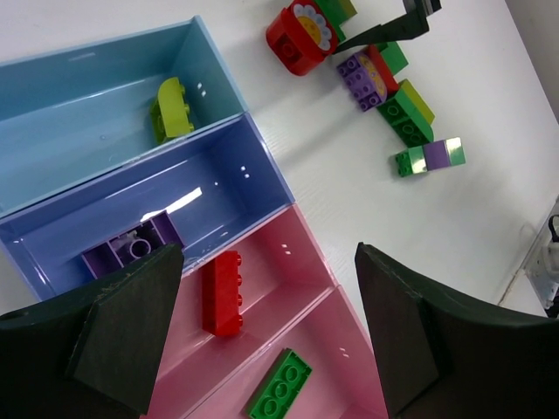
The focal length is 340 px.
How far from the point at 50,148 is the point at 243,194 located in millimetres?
148

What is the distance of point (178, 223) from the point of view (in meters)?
0.283

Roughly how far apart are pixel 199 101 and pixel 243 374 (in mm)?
234

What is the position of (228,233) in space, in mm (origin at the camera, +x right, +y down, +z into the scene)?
(-42, 18, 265)

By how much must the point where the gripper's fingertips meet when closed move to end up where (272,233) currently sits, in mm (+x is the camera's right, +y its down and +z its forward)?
(-3, 2, 149)

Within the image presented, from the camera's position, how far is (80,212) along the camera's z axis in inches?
9.77

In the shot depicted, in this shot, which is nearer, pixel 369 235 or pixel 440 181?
pixel 369 235

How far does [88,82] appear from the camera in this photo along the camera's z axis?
0.797ft

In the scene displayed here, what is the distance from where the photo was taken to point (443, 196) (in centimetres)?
46.7

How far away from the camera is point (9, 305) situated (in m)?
0.224

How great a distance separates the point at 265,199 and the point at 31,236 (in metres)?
0.168

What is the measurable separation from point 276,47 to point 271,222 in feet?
0.613

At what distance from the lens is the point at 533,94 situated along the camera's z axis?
64.9cm

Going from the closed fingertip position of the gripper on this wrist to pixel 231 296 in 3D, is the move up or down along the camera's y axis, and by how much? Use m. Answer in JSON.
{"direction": "down", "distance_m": 0.049}

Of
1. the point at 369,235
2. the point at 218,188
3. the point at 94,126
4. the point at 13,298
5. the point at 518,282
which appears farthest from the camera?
the point at 518,282

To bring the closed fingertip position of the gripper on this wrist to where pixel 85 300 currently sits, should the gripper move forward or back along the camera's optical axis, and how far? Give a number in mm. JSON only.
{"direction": "back", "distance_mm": 64}

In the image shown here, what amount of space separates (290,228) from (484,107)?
18.18 inches

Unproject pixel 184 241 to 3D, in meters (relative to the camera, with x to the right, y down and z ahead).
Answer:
(-0.081, 0.026, 0.283)

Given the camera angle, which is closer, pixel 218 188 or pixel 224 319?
pixel 224 319

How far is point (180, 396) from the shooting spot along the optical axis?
8.77 inches

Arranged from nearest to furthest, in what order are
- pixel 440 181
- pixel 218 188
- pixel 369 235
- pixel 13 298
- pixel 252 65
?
pixel 13 298, pixel 218 188, pixel 252 65, pixel 369 235, pixel 440 181

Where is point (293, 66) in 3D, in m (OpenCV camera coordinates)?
(0.011, -0.149, 0.356)

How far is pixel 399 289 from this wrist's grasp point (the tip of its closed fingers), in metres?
0.066

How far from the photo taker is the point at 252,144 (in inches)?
10.11

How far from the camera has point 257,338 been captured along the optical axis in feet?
0.813

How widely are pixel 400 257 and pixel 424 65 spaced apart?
28.0 centimetres
